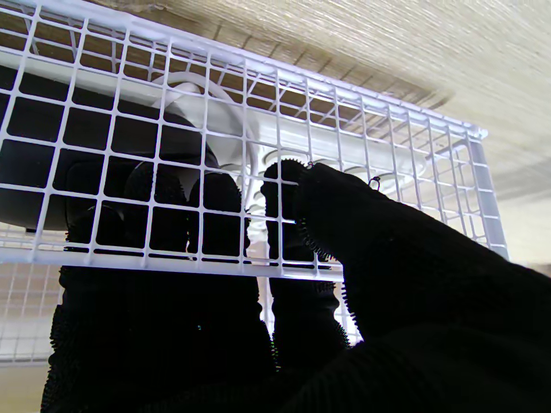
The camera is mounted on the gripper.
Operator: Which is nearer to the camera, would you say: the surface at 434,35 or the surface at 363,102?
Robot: The surface at 434,35 is in front.
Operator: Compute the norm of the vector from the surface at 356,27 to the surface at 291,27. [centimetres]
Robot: I get 2.6 centimeters.
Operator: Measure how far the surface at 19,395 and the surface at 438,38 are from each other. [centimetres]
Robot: It's about 49.2 centimeters.
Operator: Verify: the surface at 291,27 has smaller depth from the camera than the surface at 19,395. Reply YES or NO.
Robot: YES
